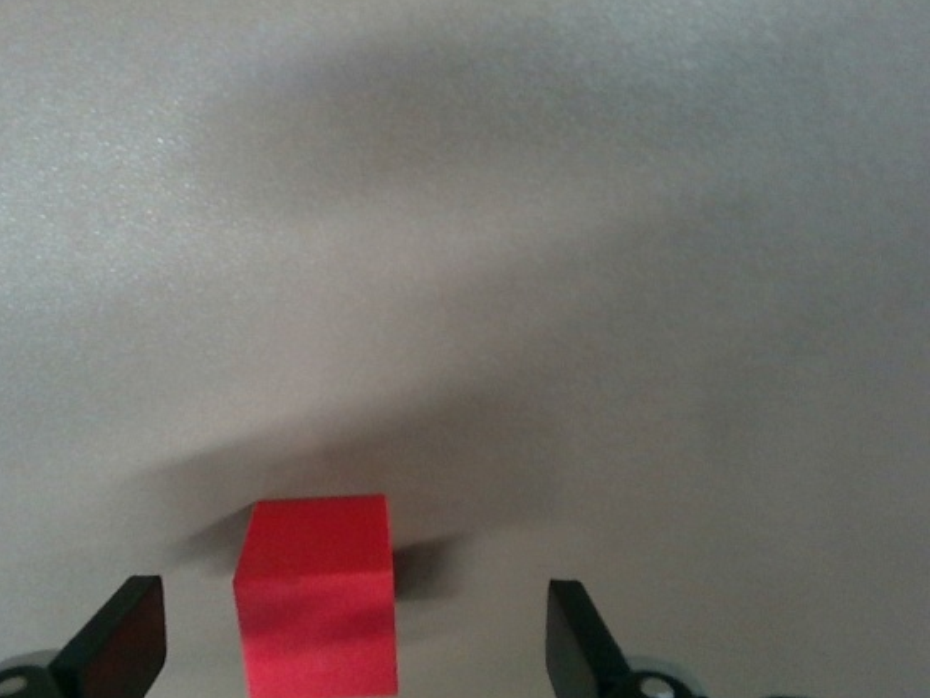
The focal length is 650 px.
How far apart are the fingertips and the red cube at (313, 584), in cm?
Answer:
3.3 cm
